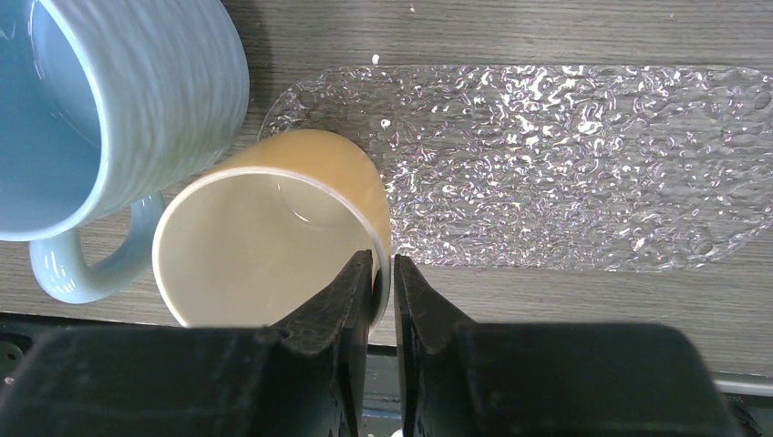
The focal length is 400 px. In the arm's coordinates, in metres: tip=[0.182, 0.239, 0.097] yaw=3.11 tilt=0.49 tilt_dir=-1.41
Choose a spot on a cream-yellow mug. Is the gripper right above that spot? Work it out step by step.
Cream-yellow mug: pixel (264, 237)
Where the gripper would land: (398, 190)
Gap right in the picture ≈ -0.059 m
Gap up in the picture ≈ -0.007 m
Picture right, in the arm's axes = (cos(yaw), sin(yaw)) = (cos(3.11), sin(3.11)) = (-1.000, 0.032)
Picture up, in the arm's axes = (-sin(yaw), cos(yaw)) = (-0.032, -1.000)
Move = gap right · picture right + gap up · picture up = -0.059 · (-1.000, 0.032) + (-0.007) · (-0.032, -1.000) = (0.059, 0.005) m
Goal = tip + move = (0.182, 0.239) + (0.059, 0.005) = (0.241, 0.244) m
Length of the move = √(0.059² + 0.005²) = 0.059 m
Lined up (within 0.02 m)? 0.059 ≥ 0.02, so no
